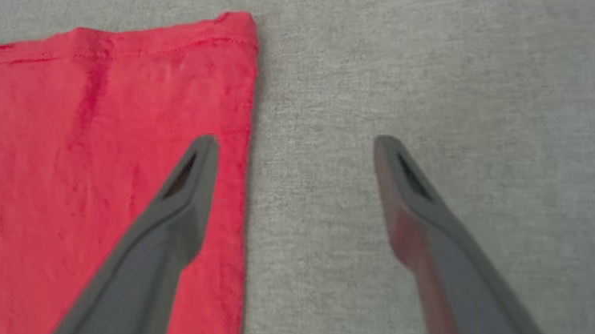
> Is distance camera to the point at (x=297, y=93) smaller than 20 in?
yes
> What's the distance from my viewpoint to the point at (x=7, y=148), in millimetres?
approx. 234 mm
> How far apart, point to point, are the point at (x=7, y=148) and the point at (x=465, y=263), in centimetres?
approx. 26.5 cm
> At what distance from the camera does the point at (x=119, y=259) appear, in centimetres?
approx. 7.2 cm
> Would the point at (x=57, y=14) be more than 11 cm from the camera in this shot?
yes
